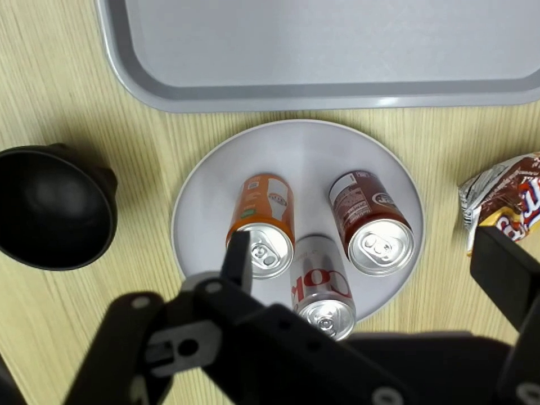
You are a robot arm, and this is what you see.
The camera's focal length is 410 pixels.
Which one is more distant from the lens: the silver can at [321, 282] or the surface at [133, 320]?
Answer: silver can at [321, 282]
Does the surface at [201, 95] sit beyond the 30 centimetres mark from the camera?
Answer: yes
Camera distance of the round pale grey plate at [304, 143] (cm)? Leave out the unit.
Answer: 39.3
Calculate the distance from the round pale grey plate at [304, 143] to the silver can at [321, 282]. Give it in cm. Leave out the unit.
Answer: 13.1
delta depth the surface at [103, 80] vs the surface at [414, 358] (cm)? Leave out the unit.
Answer: 28.8
The surface at [21, 46] is it farther from camera than the surface at [514, 352]?
Answer: yes
